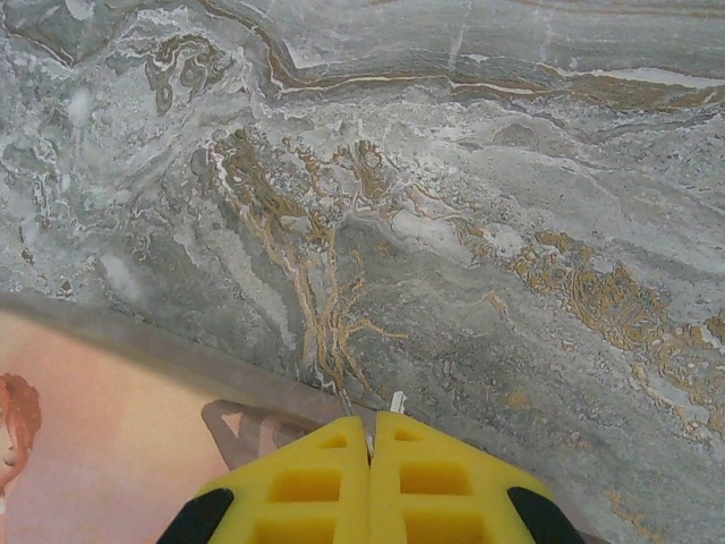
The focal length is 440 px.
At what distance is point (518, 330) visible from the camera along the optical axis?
0.179 m

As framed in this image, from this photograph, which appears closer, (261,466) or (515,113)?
(261,466)

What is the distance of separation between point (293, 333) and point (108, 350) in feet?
0.285

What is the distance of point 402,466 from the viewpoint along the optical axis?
7.1 centimetres

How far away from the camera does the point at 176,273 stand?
21.9cm

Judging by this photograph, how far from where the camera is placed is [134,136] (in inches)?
9.51

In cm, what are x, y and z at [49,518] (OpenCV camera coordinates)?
(-8.2, 6.4, 11.4)

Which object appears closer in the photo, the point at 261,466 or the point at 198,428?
the point at 261,466

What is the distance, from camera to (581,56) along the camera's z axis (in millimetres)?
195

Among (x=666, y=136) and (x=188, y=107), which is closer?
(x=666, y=136)

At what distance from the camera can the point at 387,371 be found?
187mm

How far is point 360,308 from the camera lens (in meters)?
0.195

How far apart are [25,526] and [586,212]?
0.698ft

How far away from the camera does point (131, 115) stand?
0.804ft

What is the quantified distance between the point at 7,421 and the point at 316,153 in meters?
0.155

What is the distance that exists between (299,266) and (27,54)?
23.3cm

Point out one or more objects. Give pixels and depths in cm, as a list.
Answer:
- key (395, 401): 18.0 cm

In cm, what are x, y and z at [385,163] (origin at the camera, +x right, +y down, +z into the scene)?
(1.0, -5.0, 20.5)
